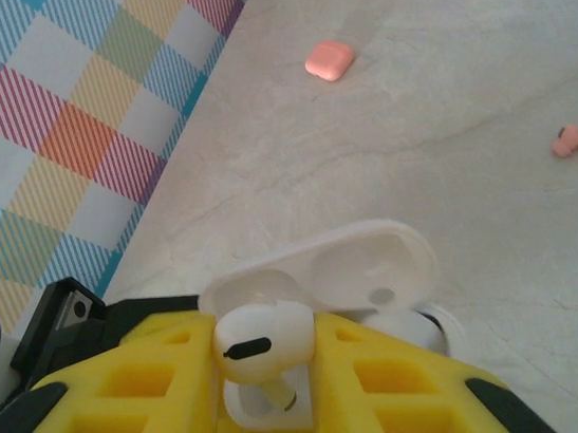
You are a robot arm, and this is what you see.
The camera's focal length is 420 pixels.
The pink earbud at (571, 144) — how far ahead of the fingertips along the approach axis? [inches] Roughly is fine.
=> That'd be 8 inches.
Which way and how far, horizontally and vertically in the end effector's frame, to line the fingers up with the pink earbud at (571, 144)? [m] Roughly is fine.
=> Go 0.21 metres to the right and 0.03 metres down.
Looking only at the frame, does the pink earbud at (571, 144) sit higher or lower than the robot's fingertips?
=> In the frame, the pink earbud at (571, 144) appears higher than the robot's fingertips.
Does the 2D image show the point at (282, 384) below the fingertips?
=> Yes.
